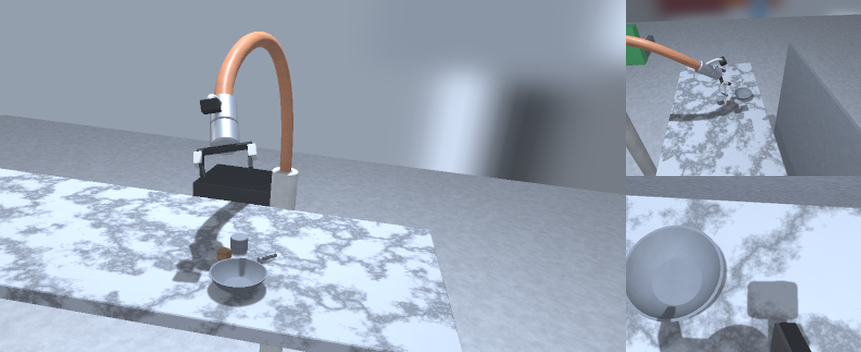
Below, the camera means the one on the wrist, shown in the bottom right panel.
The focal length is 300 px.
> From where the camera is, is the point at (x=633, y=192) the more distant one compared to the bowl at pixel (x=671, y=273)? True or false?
true
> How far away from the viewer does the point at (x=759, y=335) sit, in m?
0.303 m
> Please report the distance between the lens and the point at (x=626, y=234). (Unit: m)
0.361 m
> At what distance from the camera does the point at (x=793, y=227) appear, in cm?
35.5 cm
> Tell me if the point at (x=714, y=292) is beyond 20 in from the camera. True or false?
false
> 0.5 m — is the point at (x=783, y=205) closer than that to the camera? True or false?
true
